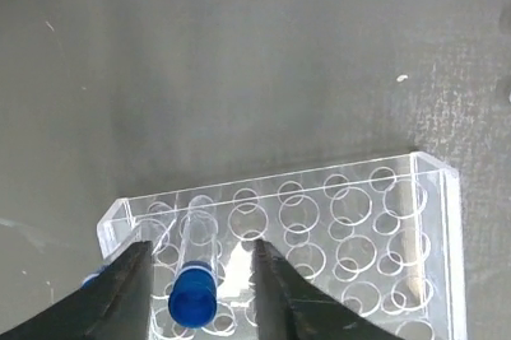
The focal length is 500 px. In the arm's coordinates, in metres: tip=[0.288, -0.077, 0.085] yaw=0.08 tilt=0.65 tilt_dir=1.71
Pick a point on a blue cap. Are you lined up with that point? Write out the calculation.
Blue cap: pixel (193, 298)
Spot straight below the gripper: (200, 254)
Error right in the image ≈ 0.000 m
Error up in the image ≈ -0.006 m
Image right, in the arm's axes = (cos(yaw), sin(yaw)) = (cos(0.08), sin(0.08)) = (0.997, 0.080)
Image up, in the arm's axes = (-sin(yaw), cos(yaw)) = (-0.080, 0.997)
Move = error right × image right + error up × image up = 0.000 × (0.997, 0.080) + (-0.006) × (-0.080, 0.997) = (0.000, -0.006) m
Target = tip + move = (0.288, -0.077) + (0.000, -0.006) = (0.288, -0.083) m
Length of the move = √(0.000² + (-0.006)²) = 0.006 m
Lined up (within 0.02 m)? 0.006 < 0.02, so yes
